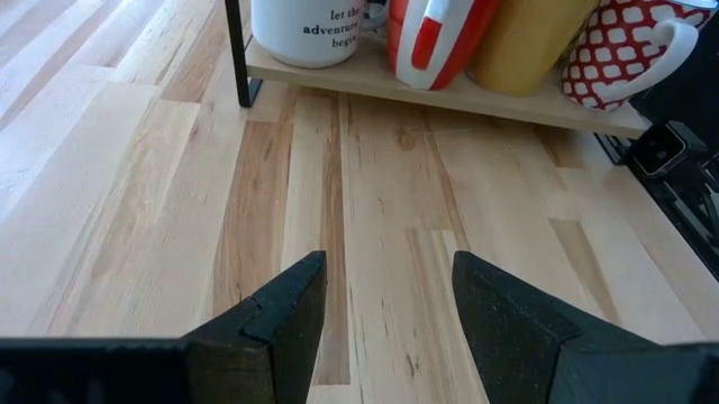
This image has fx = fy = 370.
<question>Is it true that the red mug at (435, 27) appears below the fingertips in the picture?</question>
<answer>no</answer>
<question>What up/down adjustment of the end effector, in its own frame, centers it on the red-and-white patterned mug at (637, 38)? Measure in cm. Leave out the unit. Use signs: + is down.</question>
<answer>-8.4</answer>
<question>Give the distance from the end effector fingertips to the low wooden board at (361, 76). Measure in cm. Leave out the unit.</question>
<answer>26.6</answer>
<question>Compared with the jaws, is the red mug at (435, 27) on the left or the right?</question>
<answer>right</answer>
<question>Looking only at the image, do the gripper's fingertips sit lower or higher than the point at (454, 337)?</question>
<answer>higher</answer>
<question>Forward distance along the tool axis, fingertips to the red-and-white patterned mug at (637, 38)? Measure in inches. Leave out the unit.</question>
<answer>9.4</answer>
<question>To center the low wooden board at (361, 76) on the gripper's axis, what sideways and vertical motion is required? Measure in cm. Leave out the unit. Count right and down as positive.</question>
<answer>-1.2, -5.2</answer>
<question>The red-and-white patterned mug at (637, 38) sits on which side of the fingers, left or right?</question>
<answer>right</answer>
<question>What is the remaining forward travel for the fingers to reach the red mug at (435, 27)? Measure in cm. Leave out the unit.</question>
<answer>20.8</answer>
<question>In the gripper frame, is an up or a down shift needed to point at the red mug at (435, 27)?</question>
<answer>up</answer>
